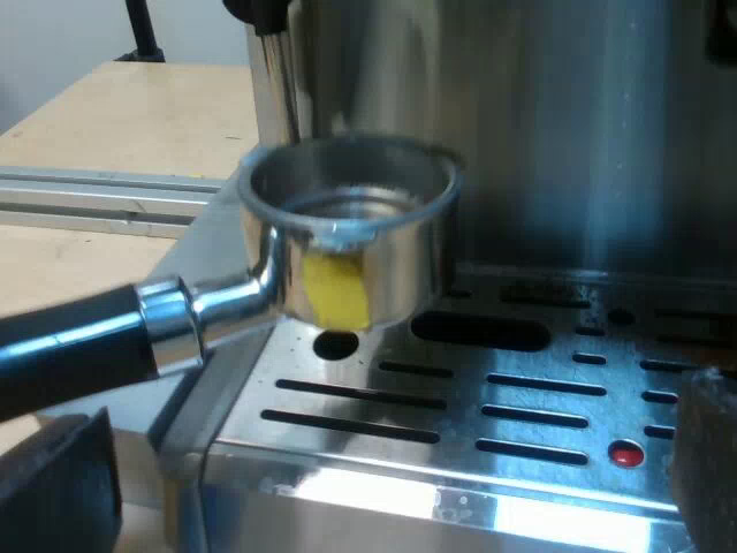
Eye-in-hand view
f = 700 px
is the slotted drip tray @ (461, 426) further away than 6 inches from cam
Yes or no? yes
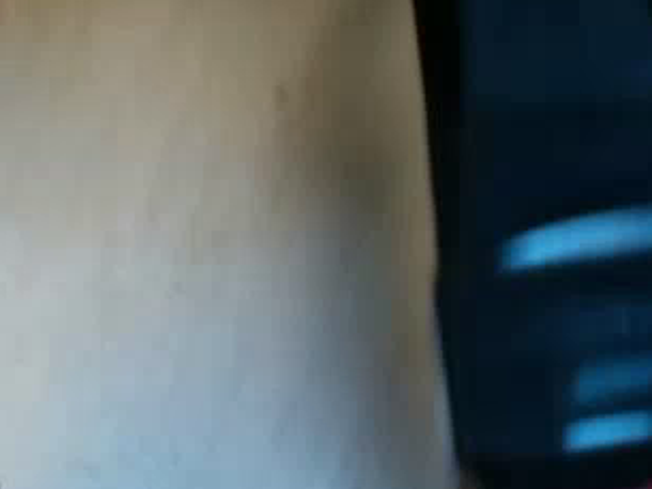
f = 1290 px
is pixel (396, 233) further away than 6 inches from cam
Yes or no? yes
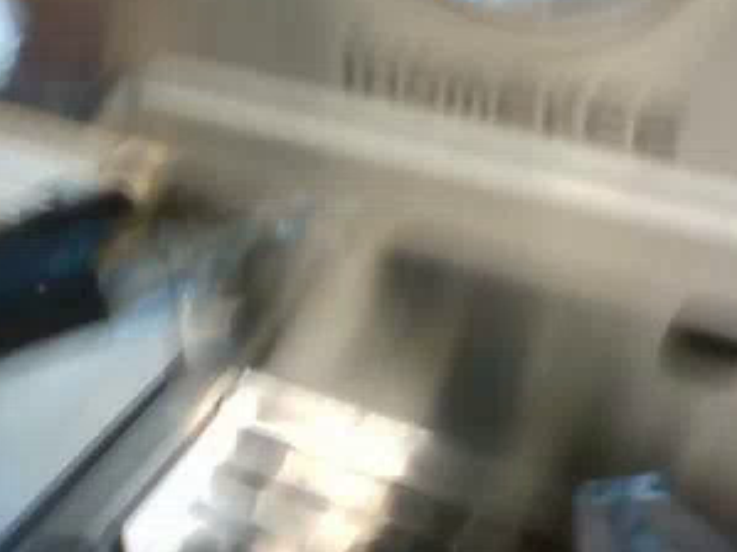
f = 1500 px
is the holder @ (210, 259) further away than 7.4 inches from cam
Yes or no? yes
